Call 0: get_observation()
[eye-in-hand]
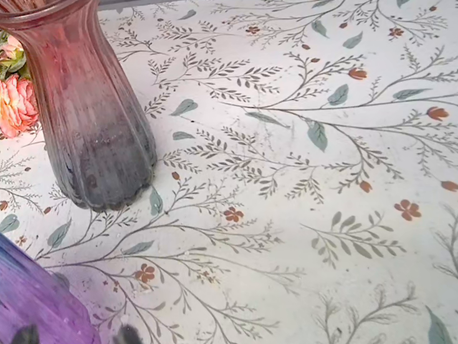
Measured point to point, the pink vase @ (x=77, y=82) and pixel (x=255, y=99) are 9.1 inches apart.
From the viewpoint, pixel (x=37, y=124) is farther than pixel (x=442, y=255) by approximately 3.4 inches.
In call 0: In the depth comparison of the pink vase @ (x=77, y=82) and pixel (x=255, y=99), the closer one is the pink vase @ (x=77, y=82).
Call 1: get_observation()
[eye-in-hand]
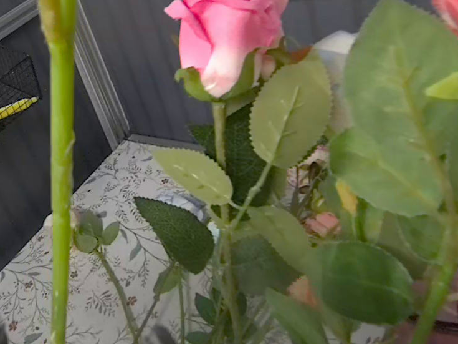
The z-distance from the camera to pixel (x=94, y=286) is 27.2 inches.
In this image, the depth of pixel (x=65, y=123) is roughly 3.1 inches.
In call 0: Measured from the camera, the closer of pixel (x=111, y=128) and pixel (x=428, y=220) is pixel (x=111, y=128).
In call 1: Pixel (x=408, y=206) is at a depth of 8.4 inches.
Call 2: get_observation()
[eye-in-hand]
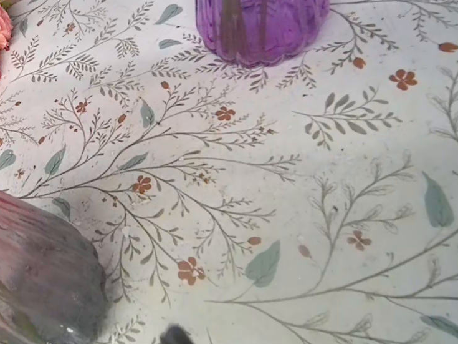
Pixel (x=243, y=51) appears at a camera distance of 14.4 inches.
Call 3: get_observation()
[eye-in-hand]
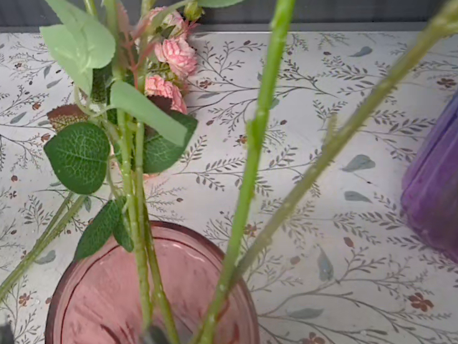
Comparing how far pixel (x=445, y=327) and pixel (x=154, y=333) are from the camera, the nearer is pixel (x=154, y=333).
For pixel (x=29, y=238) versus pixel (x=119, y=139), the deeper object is pixel (x=29, y=238).
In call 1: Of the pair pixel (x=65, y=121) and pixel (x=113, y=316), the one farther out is pixel (x=113, y=316).
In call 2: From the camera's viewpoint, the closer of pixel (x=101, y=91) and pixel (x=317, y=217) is pixel (x=317, y=217).
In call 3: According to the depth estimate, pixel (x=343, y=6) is 26.0 inches from the camera.
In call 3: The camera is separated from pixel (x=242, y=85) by 23.5 inches.
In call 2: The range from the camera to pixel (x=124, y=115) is 15.2 inches.
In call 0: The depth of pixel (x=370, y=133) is 17.6 inches.
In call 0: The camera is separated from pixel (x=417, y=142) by 17.4 inches.
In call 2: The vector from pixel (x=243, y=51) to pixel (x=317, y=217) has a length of 5.2 inches.
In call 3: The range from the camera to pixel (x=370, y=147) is 20.7 inches.
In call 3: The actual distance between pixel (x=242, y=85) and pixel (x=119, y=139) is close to 16.5 inches.
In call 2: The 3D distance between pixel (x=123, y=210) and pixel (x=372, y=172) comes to 7.1 inches.
